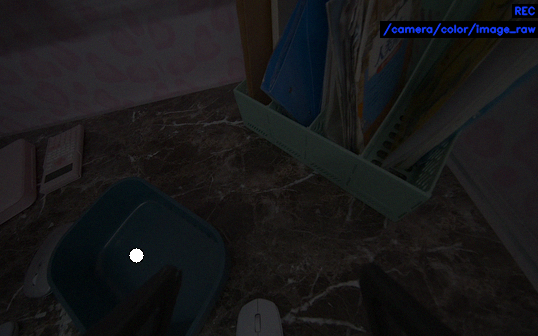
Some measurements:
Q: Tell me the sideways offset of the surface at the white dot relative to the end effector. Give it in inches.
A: 8.7 to the left
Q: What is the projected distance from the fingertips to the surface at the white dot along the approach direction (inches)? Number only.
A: 6.2
